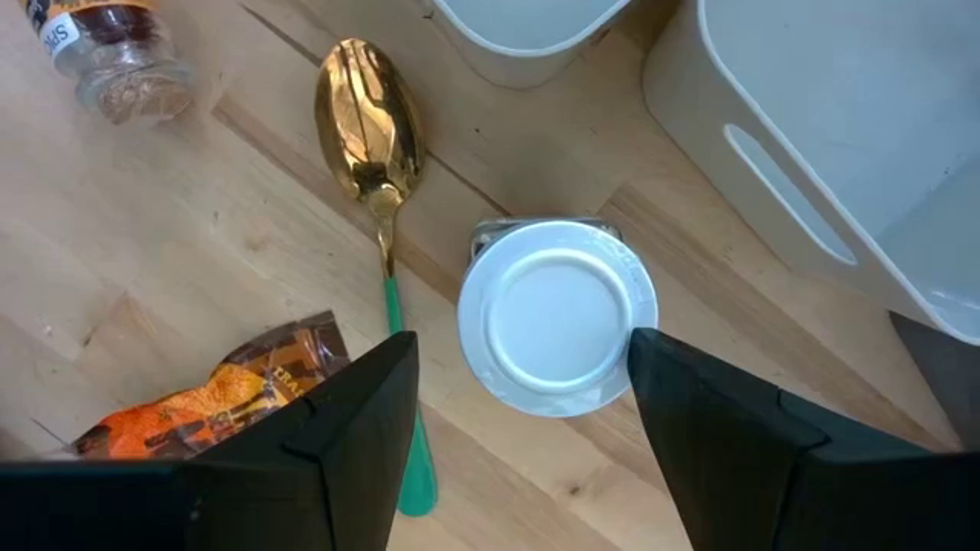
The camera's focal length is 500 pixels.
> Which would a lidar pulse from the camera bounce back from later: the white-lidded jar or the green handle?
the green handle
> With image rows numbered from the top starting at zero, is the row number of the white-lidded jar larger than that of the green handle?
no
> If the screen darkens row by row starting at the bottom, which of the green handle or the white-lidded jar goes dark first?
the green handle
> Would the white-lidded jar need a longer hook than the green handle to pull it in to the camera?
no
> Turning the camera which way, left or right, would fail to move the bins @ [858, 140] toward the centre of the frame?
left
